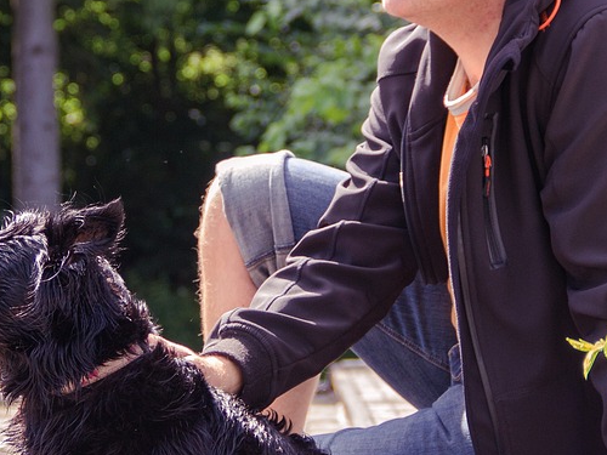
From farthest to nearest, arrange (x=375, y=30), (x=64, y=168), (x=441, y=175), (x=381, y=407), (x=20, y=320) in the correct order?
(x=64, y=168)
(x=375, y=30)
(x=381, y=407)
(x=441, y=175)
(x=20, y=320)

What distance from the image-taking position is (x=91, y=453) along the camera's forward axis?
14.7 ft

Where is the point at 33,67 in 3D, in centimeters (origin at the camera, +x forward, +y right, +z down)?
(2833, -249, -148)

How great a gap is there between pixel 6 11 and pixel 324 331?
2809cm

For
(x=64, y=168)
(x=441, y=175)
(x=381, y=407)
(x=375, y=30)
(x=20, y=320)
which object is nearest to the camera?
(x=20, y=320)

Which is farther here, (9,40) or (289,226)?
(9,40)

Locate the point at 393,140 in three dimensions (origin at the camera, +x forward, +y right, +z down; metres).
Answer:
(5.58, 0.16, -0.16)

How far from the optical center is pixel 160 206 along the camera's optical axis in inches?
1274

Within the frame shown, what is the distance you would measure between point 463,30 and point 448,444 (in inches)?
27.1

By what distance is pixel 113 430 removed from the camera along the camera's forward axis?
4480 mm

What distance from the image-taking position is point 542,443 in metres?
4.78

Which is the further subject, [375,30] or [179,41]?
[179,41]

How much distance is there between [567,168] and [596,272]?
18 centimetres

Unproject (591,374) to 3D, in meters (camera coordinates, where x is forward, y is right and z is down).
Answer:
(4.63, 0.43, 0.22)

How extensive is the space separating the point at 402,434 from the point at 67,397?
899 mm

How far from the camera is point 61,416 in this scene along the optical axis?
14.7ft

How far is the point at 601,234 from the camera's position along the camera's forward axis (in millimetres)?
4598

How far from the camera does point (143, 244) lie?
106 ft

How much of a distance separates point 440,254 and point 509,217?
0.63m

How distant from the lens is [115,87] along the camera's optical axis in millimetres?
33300

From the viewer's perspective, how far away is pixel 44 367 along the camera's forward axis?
176 inches

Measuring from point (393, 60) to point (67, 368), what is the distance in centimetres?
144

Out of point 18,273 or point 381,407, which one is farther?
point 381,407
